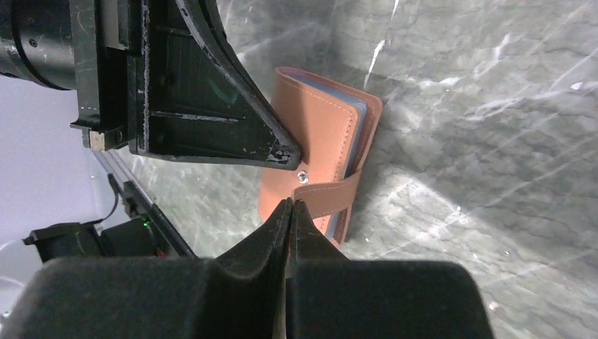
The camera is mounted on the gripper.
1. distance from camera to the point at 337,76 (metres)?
about 0.18 m
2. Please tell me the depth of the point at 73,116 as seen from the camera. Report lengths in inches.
about 22 in
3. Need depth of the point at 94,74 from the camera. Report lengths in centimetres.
about 13 cm
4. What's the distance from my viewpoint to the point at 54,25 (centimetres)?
about 13 cm
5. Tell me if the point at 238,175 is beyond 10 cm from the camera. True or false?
true
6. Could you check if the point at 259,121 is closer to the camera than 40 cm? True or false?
true
